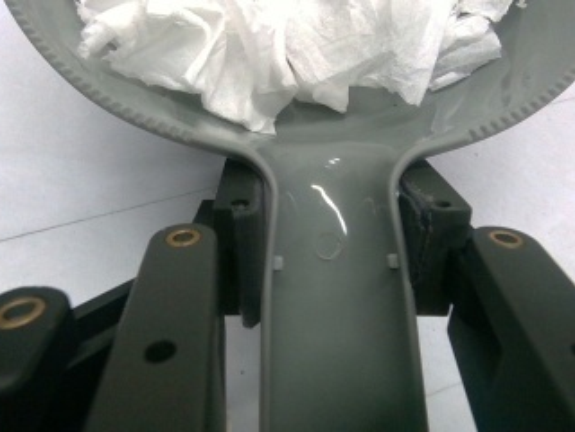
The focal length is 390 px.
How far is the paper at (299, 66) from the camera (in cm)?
10.4
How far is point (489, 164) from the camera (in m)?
0.159
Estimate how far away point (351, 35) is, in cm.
10.1
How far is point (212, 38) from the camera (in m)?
0.094
